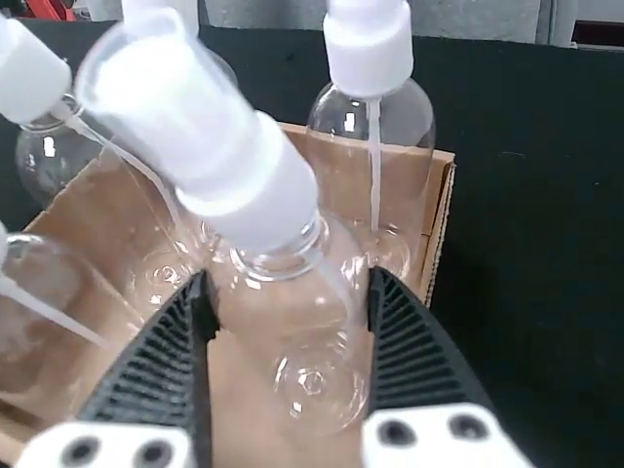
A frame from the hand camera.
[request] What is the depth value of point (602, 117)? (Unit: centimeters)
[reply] approx. 24.5 cm
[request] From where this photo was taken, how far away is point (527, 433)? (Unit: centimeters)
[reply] approx. 15.8 cm
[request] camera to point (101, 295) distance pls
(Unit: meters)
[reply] approx. 0.211 m
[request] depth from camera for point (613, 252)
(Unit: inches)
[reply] approx. 7.7 in
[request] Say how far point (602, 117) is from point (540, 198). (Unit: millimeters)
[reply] approx. 72 mm
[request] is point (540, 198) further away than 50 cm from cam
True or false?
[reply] false
